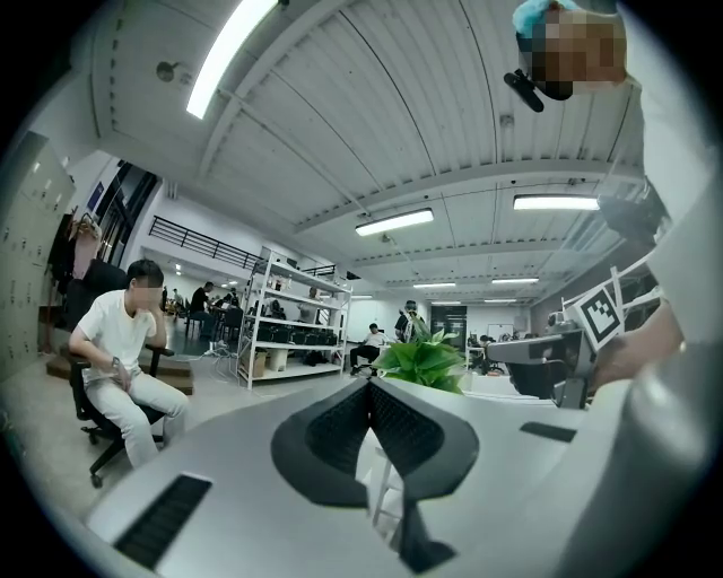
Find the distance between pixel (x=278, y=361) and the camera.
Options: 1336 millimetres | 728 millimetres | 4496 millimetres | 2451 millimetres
2451 millimetres
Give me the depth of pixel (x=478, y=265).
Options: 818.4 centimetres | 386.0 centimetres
386.0 centimetres
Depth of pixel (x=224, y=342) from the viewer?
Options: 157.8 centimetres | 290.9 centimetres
290.9 centimetres
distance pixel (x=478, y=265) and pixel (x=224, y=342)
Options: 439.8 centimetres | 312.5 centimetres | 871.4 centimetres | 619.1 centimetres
619.1 centimetres
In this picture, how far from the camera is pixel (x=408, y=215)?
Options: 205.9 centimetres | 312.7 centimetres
205.9 centimetres
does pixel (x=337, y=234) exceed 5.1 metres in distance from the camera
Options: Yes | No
No
